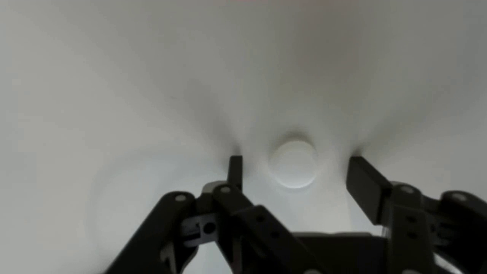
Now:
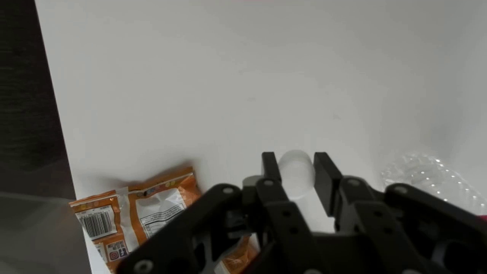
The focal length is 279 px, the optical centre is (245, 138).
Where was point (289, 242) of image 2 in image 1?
on the gripper
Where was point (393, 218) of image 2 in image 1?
on the gripper
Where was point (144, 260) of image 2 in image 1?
on the gripper
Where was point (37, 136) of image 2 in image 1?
out of view
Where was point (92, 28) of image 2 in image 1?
out of view
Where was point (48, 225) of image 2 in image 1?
out of view
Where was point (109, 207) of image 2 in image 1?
out of view
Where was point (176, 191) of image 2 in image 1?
out of view
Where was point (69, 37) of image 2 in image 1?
out of view
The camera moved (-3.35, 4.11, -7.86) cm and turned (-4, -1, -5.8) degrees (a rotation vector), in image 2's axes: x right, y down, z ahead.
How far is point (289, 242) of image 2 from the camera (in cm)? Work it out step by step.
Match in image 1: it moves with the camera, so can't triangulate
Depth ≈ 8.2 cm
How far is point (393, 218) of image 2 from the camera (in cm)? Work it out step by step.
Match in image 1: it moves with the camera, so can't triangulate
Depth ≈ 9.5 cm
